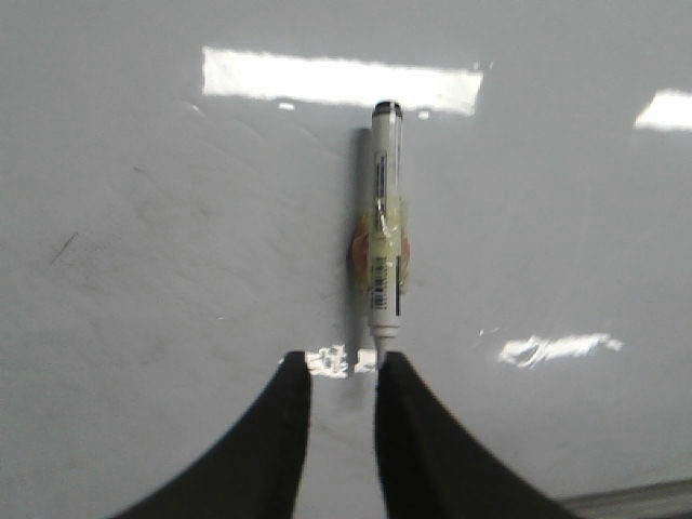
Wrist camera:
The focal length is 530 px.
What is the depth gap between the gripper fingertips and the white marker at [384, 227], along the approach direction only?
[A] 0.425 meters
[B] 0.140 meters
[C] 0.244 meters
[B] 0.140 meters

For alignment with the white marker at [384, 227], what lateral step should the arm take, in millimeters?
right: 20 millimeters

